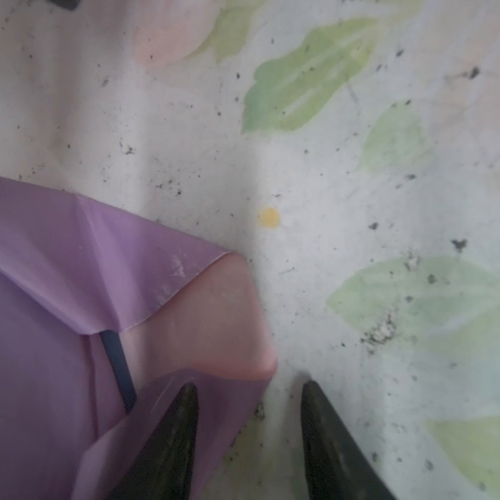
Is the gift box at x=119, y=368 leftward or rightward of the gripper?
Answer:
Left.
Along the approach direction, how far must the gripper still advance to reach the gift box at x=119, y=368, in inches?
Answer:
Approximately 0.9 inches.
